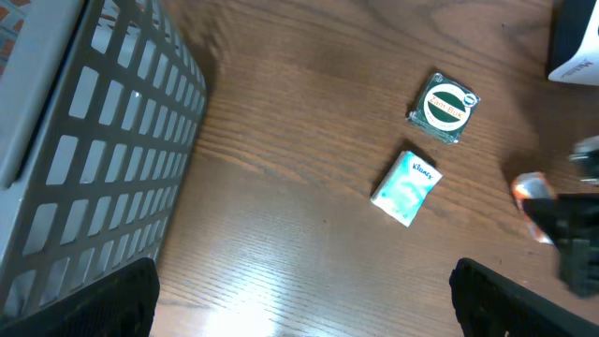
> Can you tell me which is farther away, point (84, 153) or point (168, 265)? Return JSON.
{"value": "point (168, 265)"}
> Estimate how far from the lens point (477, 166) is. (Unit: inches) Return JSON.
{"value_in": 14.9}
> i need the depth for point (344, 320)
(Unit: inches) Return JSON.
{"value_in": 14.7}
> Are the camera and point (519, 43) separated by more than 30 inches? Return JSON.
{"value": false}
> Find the distance between point (189, 148) and point (84, 153). (Unit: inches) Return JSON.
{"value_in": 7.6}
